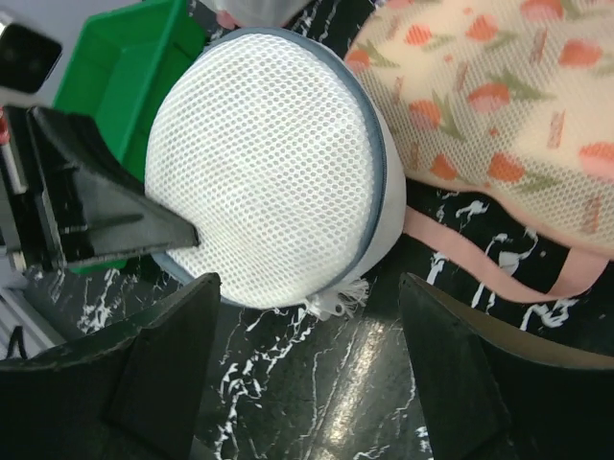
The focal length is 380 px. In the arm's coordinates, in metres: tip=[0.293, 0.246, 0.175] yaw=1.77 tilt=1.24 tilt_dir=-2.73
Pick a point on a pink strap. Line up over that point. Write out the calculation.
Pink strap: at (582, 267)
Going straight down, the gripper lands at: (426, 315)
Gap right in the picture: about 0.103 m
Gap up in the picture: about 0.022 m
Picture right, in the arm's axes = (cos(yaw), sin(yaw)) = (cos(1.77), sin(1.77)) = (-0.198, 0.980)
Picture up, in the arm's axes = (-sin(yaw), cos(yaw)) = (-0.980, -0.198)
Move = gap right * picture right + gap up * picture up = 0.103 * (-0.198, 0.980) + 0.022 * (-0.980, -0.198) = (-0.042, 0.097) m
Target = tip + move = (0.293, 0.246) + (-0.042, 0.097) = (0.251, 0.343) m
Length of the move = sqrt((-0.042)^2 + 0.097^2) = 0.106 m
Lined up already (within 0.02 m)? 0.106 >= 0.02, so no
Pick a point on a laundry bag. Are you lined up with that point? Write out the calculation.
Laundry bag: at (271, 152)
Going straight down, the gripper lands at: (426, 315)
Gap right in the picture: about -0.037 m
Gap up in the picture: about 0.081 m
Picture right, in the arm's axes = (cos(yaw), sin(yaw)) = (cos(1.77), sin(1.77)) = (-0.198, 0.980)
Picture up, in the arm's axes = (-sin(yaw), cos(yaw)) = (-0.980, -0.198)
Move = gap right * picture right + gap up * picture up = -0.037 * (-0.198, 0.980) + 0.081 * (-0.980, -0.198) = (-0.072, -0.052) m
Target = tip + move = (0.293, 0.246) + (-0.072, -0.052) = (0.221, 0.194) m
Length of the move = sqrt((-0.072)^2 + (-0.052)^2) = 0.089 m
Lined up (within 0.02 m)? 0.089 >= 0.02, so no
